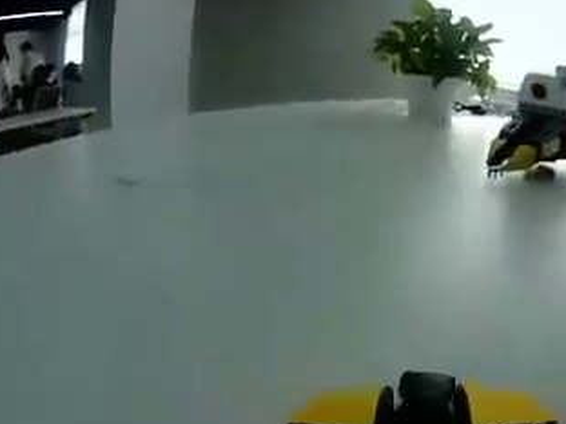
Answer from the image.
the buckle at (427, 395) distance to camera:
10.0 centimeters
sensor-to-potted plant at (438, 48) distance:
91.1 centimeters
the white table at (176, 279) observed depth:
20.8 centimeters
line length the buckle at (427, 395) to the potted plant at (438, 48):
102.0 centimeters
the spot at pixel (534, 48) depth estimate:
183.6 centimeters
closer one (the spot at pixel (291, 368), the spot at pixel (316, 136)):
the spot at pixel (291, 368)
